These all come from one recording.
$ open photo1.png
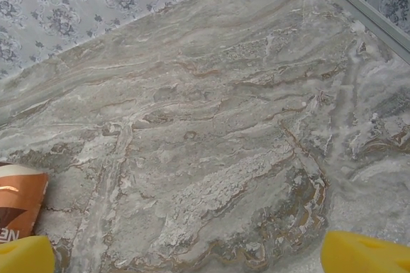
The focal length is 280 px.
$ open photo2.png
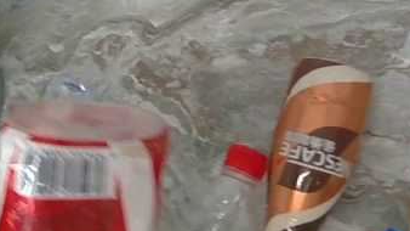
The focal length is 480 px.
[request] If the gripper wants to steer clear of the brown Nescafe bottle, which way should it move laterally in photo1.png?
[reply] right
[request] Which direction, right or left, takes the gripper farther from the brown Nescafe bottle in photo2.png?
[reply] left
